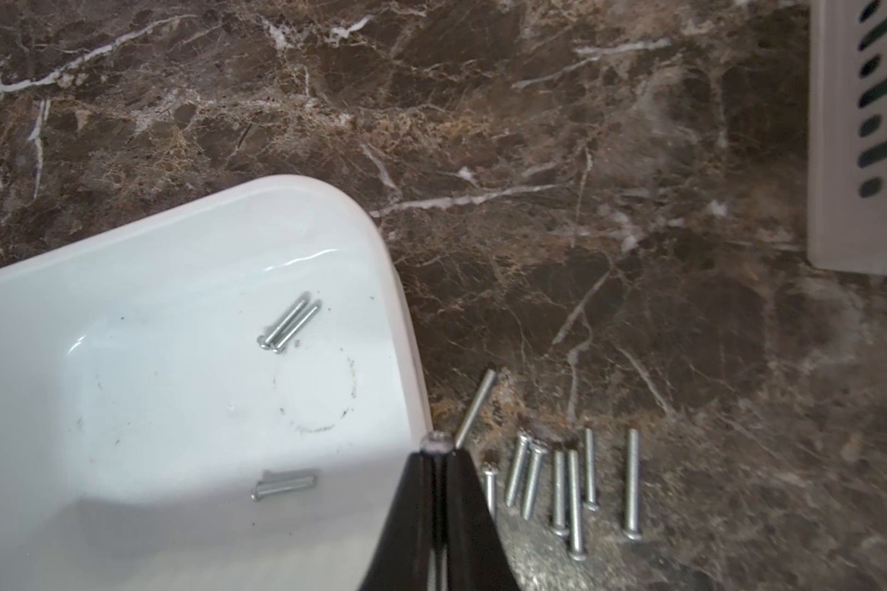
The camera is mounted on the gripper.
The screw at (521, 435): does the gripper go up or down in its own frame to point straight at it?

down

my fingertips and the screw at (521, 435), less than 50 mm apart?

nope

